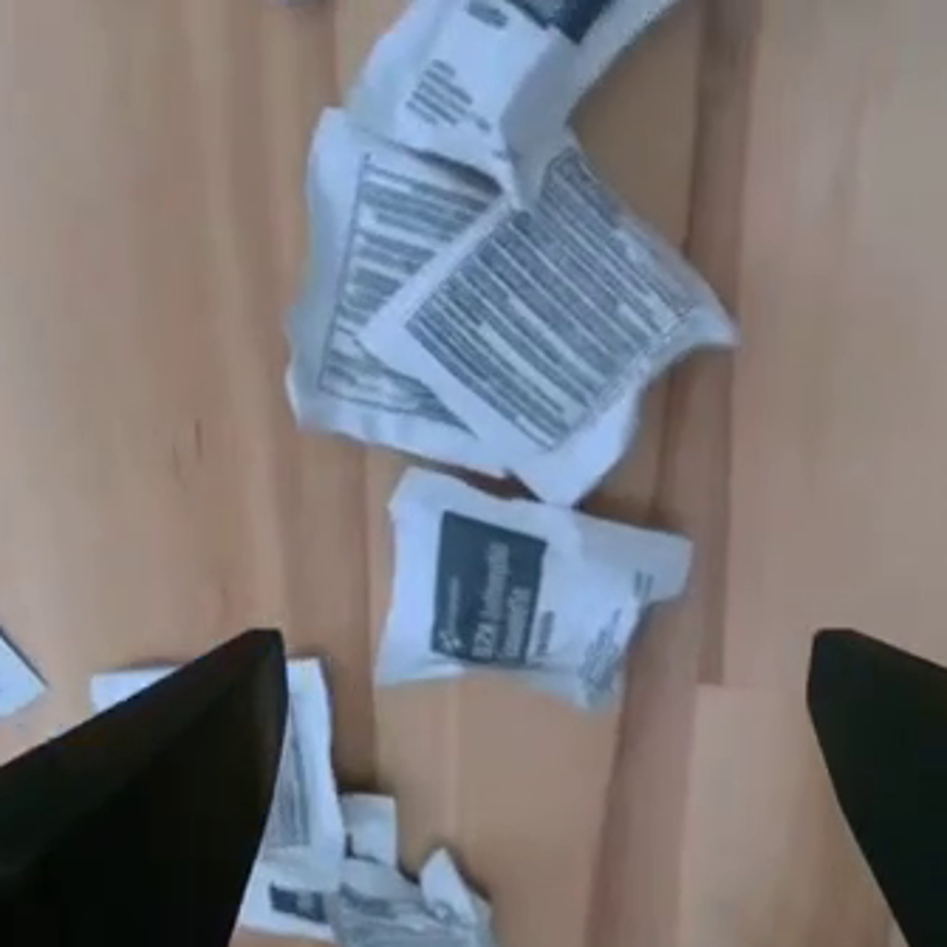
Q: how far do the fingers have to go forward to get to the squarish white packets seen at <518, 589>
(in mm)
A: 66 mm
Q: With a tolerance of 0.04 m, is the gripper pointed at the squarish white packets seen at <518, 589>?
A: Yes
